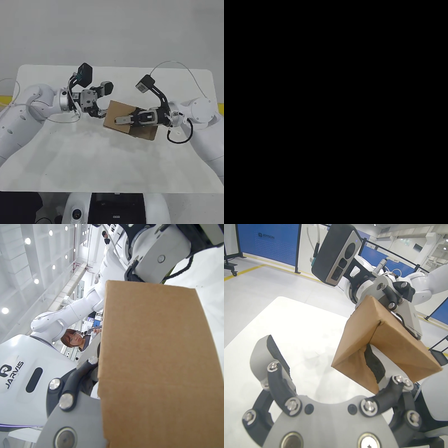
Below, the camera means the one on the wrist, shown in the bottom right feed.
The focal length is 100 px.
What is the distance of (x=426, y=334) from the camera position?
247.7 centimetres

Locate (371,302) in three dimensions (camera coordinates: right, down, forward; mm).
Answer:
(43, -40, 123)

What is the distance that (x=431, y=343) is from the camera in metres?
2.250

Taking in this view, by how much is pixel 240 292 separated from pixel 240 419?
6.433 feet

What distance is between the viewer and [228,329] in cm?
96.4

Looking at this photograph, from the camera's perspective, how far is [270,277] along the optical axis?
81.14 inches

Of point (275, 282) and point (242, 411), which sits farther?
point (275, 282)

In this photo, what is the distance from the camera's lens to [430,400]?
37.7 cm

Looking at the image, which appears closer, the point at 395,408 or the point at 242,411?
the point at 395,408

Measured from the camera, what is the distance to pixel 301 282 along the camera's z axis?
2.381m

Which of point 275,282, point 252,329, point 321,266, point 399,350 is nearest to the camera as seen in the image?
point 399,350

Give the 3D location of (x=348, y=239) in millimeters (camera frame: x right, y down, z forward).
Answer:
(14, -104, 106)

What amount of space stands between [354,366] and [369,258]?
3067 millimetres

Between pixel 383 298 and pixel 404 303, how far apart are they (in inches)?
1.22

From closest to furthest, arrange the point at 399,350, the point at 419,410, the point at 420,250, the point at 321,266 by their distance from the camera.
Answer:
the point at 399,350 < the point at 321,266 < the point at 419,410 < the point at 420,250

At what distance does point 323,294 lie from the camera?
2.253 meters

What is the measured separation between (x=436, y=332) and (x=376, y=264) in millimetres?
2478

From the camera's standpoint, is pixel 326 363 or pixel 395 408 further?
pixel 326 363

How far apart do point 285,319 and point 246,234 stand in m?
3.477

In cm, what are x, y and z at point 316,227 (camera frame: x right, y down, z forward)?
(-42.4, -232.7, 203.9)

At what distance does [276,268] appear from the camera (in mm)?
2496

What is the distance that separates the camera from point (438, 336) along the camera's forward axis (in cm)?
261.7
